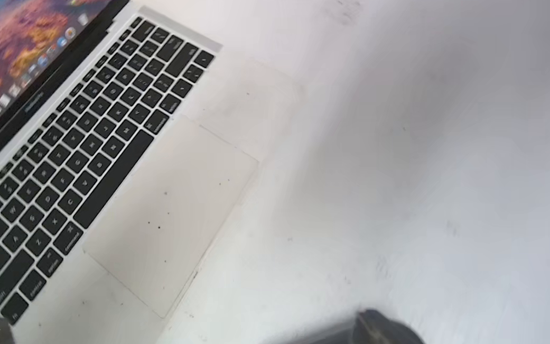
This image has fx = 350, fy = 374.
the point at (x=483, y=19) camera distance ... 39.6 centimetres.
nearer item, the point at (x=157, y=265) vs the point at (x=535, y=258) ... The point at (x=157, y=265).
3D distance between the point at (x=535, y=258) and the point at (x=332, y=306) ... 14.9 centimetres.
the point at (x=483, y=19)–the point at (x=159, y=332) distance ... 40.0 centimetres.
